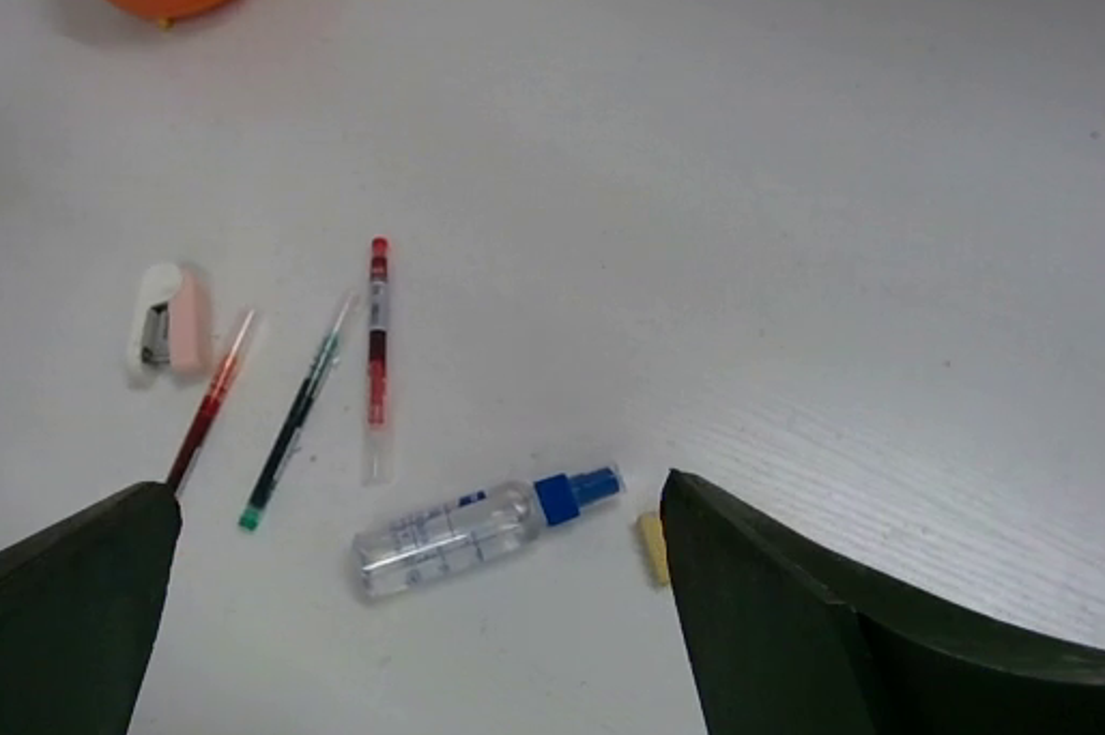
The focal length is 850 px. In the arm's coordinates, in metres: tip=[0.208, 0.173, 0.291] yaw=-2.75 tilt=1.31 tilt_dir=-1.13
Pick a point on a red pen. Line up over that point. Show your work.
Red pen: pixel (203, 426)
Spot straight below the gripper: (545, 668)
Offset right in the image ≈ -0.177 m
Offset up in the image ≈ 0.130 m
Image right, in the arm's axes = (cos(yaw), sin(yaw)) = (cos(-2.75), sin(-2.75)) = (-0.924, -0.382)
Image up, in the arm's axes = (-sin(yaw), cos(yaw)) = (0.382, -0.924)
Move = offset right * image right + offset up * image up = -0.177 * (-0.924, -0.382) + 0.130 * (0.382, -0.924) = (0.213, -0.053) m
New position = tip + move = (0.208, 0.173) + (0.213, -0.053) = (0.421, 0.120) m
Distance to move = sqrt(0.213^2 + (-0.053)^2) = 0.219 m
Lined up to begin with (within 0.02 m)? 0.219 >= 0.02, so no
